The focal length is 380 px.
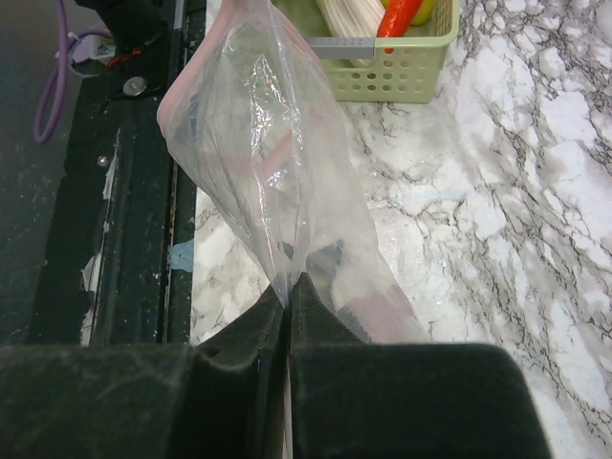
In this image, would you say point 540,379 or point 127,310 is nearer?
point 540,379

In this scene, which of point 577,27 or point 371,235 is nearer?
point 371,235

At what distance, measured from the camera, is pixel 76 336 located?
327 mm

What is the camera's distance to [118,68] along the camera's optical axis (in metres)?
0.46

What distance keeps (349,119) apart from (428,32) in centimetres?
13.7

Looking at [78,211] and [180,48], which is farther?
[180,48]

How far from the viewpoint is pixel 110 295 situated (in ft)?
1.12

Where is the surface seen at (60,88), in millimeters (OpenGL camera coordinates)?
(-306, 177, -458)

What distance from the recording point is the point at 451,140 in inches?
13.85

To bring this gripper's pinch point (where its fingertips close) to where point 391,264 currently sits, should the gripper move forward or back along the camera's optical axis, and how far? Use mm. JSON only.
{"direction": "forward", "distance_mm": 163}

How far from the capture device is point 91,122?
16.93 inches

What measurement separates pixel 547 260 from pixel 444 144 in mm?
134

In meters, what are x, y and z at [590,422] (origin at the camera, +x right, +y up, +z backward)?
(0.189, -0.128, -0.249)

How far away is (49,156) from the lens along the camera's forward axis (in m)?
0.42

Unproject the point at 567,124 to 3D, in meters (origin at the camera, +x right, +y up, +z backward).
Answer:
(0.238, 0.098, -0.340)

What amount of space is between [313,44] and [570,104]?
248mm

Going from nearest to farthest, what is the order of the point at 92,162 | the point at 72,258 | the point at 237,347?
the point at 237,347, the point at 72,258, the point at 92,162

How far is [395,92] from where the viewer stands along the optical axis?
0.36 meters

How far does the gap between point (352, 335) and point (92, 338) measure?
0.32 metres

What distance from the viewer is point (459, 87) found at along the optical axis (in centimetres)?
37.5

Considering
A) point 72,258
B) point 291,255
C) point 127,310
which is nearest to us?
point 291,255

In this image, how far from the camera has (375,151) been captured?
0.36m

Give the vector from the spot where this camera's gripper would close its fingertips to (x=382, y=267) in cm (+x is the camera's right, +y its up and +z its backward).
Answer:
(6.7, -1.0, -16.3)

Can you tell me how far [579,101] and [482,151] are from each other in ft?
0.35

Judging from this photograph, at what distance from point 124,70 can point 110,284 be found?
0.888 feet

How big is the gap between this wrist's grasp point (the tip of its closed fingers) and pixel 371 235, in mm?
183

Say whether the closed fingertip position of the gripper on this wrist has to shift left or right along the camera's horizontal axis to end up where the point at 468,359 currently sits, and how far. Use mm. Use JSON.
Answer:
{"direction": "right", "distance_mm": 20}
